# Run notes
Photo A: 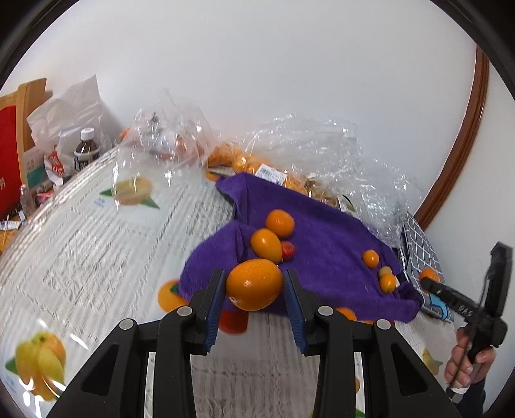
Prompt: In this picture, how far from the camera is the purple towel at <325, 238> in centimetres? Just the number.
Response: 33

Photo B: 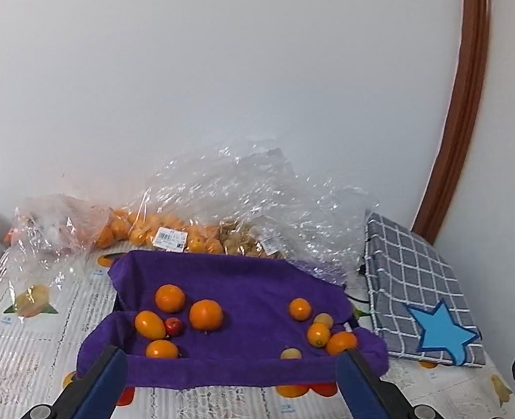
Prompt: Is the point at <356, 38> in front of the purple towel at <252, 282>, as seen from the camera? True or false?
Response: False

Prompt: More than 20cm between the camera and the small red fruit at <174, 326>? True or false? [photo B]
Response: True

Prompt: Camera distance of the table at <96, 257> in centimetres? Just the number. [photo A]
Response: 14

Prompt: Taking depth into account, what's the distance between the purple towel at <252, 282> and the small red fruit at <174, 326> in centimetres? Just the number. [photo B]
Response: 17

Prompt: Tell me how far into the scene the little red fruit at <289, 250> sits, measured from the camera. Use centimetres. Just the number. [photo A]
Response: 24

